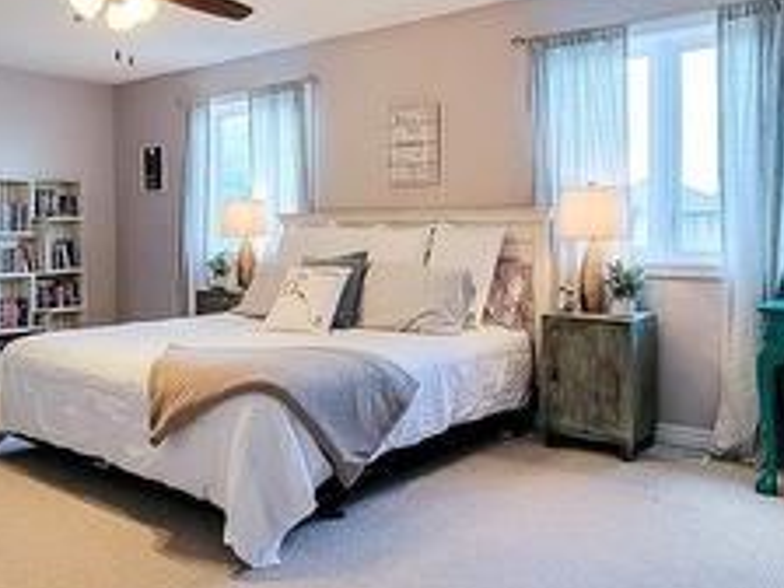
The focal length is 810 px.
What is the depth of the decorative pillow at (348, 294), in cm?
437.9
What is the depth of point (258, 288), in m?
4.906
